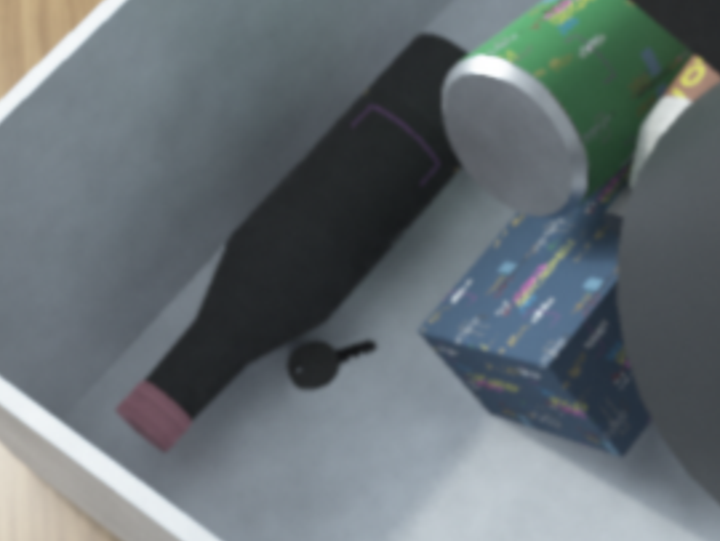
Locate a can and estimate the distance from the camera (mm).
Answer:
(561, 97), 599 mm

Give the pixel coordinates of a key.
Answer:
[321, 363]

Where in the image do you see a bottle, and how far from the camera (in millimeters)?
[310, 238], 725 millimeters

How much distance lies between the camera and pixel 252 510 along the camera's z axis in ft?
2.371

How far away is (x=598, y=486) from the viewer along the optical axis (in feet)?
2.254

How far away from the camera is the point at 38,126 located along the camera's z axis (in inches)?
26.37

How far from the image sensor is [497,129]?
2.053ft

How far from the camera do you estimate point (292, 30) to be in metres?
0.764
